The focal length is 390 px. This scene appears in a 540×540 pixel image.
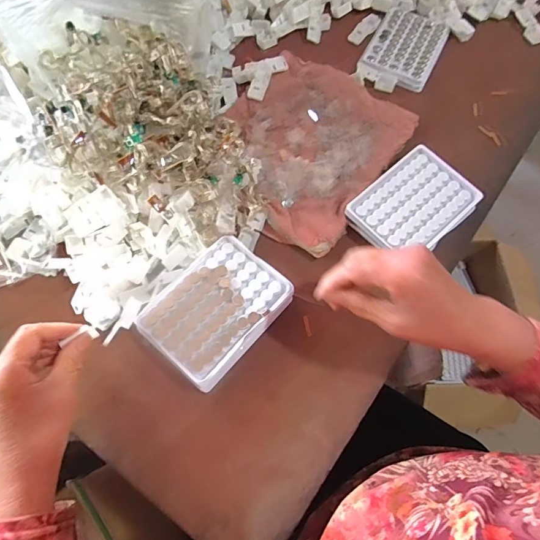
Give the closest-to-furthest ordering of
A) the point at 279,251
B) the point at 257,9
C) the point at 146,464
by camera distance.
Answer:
the point at 146,464, the point at 279,251, the point at 257,9

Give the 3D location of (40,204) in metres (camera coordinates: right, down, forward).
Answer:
(-0.236, -0.066, 0.405)

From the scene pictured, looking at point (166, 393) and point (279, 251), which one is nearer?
point (166, 393)

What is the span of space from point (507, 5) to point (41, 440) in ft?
2.516

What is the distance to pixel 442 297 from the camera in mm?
276

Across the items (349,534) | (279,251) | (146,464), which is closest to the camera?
(349,534)

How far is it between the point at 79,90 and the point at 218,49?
0.735ft

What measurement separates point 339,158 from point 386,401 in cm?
35.6

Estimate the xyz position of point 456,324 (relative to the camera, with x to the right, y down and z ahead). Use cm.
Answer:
(13.5, 4.1, 28.1)

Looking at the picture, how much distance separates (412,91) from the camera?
53.2 cm

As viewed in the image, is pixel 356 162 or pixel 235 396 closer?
pixel 235 396

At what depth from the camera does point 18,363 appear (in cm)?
27.7

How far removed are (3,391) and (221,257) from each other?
0.211 meters

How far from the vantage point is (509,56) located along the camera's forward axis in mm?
562

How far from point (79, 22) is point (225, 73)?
0.177 meters

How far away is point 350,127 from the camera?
0.490 meters

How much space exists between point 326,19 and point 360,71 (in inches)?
4.51

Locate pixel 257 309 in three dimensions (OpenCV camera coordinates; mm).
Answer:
(-12, 39, 370)

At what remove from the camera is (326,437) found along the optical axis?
356mm

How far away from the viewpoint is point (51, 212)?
1.337 ft

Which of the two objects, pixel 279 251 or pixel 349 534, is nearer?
pixel 349 534

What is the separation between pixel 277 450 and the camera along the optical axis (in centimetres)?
35.4

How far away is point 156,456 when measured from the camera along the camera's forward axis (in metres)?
0.347
